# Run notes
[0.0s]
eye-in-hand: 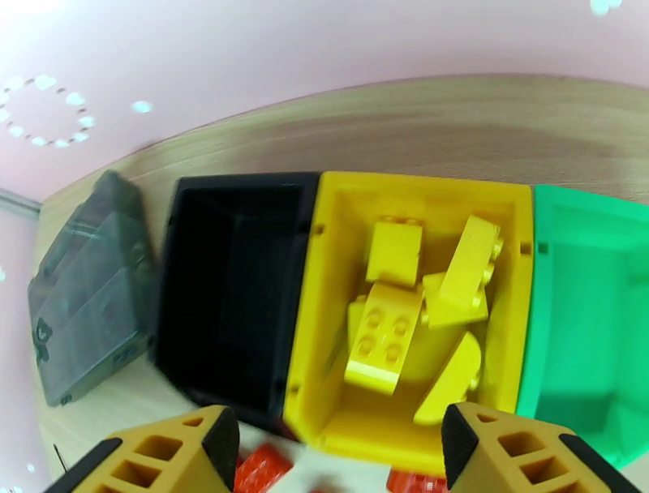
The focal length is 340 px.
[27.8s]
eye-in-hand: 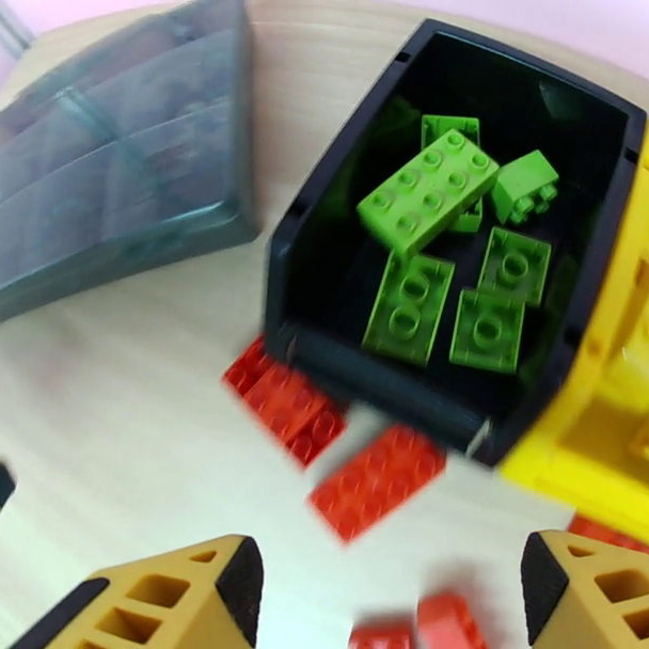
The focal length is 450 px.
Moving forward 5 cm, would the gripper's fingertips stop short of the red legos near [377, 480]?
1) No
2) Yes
2
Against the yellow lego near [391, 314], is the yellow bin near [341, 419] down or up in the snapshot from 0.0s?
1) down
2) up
1
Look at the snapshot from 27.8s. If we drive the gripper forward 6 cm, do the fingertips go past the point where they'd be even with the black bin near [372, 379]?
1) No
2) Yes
1
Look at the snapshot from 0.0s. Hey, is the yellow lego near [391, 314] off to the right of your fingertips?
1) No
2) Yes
2
